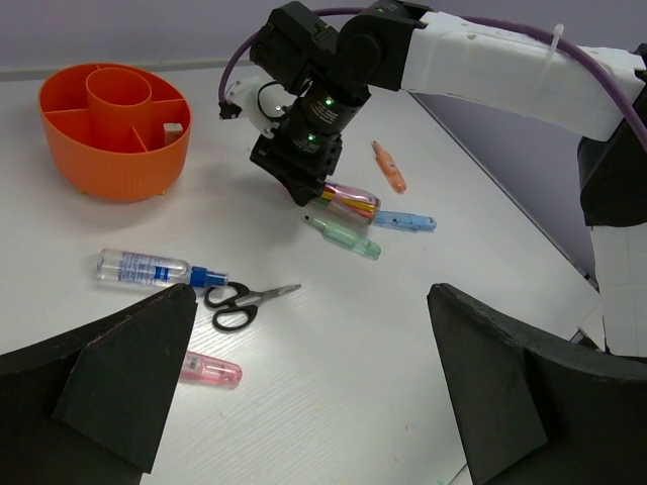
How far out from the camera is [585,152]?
369 mm

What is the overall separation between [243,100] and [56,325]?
0.977ft

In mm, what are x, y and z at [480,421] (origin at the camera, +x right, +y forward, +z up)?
(41, 103, -46)

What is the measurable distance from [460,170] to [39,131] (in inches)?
26.75

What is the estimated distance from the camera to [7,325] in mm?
352

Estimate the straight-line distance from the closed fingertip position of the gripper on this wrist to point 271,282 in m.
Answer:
0.335

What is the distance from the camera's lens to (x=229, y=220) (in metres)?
0.506

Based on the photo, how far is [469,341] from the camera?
0.110 meters

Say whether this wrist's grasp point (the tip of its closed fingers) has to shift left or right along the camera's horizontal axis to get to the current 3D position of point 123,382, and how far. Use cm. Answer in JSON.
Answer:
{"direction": "left", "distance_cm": 4.5}

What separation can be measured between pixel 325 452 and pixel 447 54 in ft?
1.244

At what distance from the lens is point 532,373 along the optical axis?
77 millimetres

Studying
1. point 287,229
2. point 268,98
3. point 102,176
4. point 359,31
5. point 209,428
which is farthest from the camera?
point 287,229

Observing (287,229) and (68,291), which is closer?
(68,291)

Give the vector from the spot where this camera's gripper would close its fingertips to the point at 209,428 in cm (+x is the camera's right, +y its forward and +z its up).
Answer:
(-10.3, 21.7, -15.3)

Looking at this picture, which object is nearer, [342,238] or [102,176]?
[102,176]

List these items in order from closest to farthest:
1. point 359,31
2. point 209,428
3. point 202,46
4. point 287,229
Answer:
point 359,31, point 209,428, point 287,229, point 202,46

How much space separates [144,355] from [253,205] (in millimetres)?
435

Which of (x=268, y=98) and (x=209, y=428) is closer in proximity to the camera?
(x=209, y=428)

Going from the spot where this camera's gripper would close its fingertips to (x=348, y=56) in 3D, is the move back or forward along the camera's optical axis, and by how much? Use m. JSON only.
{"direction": "forward", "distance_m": 0.188}

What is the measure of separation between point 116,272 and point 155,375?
32.4cm

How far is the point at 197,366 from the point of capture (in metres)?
0.381

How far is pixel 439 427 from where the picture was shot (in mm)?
452

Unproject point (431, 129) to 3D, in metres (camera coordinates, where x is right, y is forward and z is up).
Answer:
(0.217, 0.816, 0.245)

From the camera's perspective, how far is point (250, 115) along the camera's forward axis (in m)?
0.453

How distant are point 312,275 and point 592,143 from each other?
1.071 ft

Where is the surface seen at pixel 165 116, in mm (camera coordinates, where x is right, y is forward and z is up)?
(-187, 456, 152)

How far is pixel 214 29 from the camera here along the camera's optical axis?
664mm
